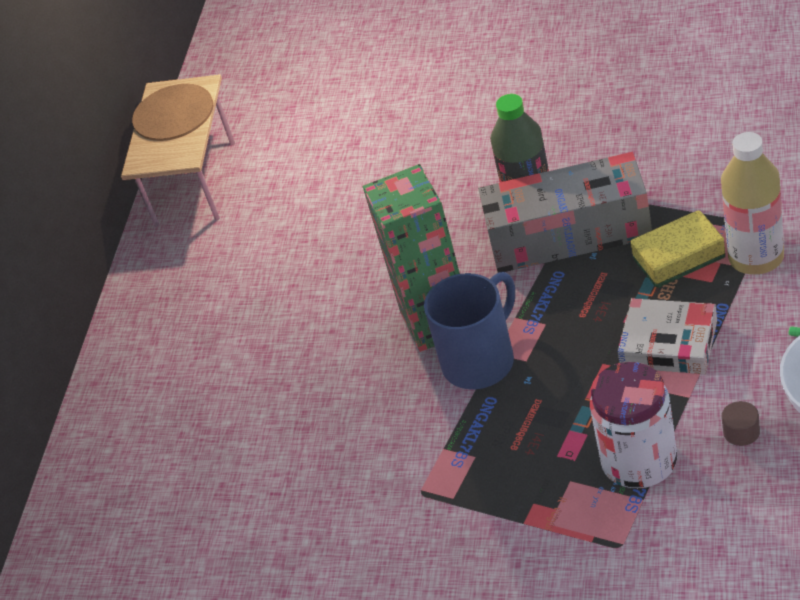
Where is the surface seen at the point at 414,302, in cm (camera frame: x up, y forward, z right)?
(-0.3, 179.6, 1.6)

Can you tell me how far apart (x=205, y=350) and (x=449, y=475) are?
0.359m

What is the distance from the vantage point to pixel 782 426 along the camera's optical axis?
167.9cm

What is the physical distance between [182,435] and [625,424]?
1.692 ft

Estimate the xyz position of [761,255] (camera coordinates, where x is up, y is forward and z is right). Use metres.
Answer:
(0.048, 1.804, 0.389)

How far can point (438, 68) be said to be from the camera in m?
2.189

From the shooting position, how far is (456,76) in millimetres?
2170

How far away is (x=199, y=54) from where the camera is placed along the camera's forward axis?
7.611 ft

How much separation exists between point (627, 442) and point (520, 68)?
0.703 m

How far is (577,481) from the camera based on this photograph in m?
1.683

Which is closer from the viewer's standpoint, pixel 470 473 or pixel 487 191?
pixel 470 473

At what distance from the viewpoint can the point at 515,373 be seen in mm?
1799

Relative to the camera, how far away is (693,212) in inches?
73.52

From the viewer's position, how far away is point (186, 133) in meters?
2.036

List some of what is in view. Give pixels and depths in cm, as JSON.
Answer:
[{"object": "box", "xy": [565, 212], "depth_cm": 185.2}, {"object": "bottle", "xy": [752, 208], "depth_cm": 175.5}]

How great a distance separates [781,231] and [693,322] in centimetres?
14.7

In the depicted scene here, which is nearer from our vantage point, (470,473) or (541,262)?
(470,473)
